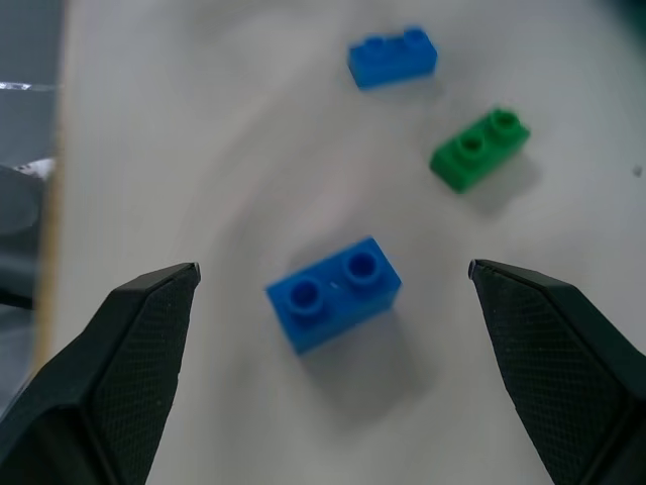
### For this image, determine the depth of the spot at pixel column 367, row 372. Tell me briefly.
Depth: 0.123m.

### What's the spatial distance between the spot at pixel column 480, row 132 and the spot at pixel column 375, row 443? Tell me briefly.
approx 0.116m

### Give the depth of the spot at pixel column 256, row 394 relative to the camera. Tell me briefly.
Depth: 0.120m.

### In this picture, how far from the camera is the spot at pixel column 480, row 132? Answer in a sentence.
That's 0.152m.

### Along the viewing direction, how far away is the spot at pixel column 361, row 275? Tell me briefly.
Depth: 0.121m.

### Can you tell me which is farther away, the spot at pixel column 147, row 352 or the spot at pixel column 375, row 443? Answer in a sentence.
That's the spot at pixel column 375, row 443.

